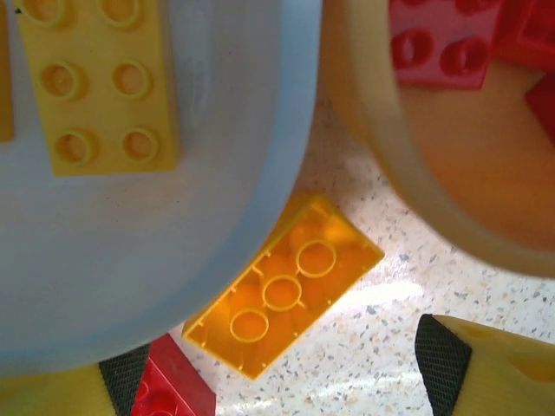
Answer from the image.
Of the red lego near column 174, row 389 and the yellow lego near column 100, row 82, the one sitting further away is the red lego.
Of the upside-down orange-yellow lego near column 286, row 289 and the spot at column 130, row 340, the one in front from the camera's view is the spot at column 130, row 340.
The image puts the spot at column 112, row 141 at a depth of 89 millimeters.
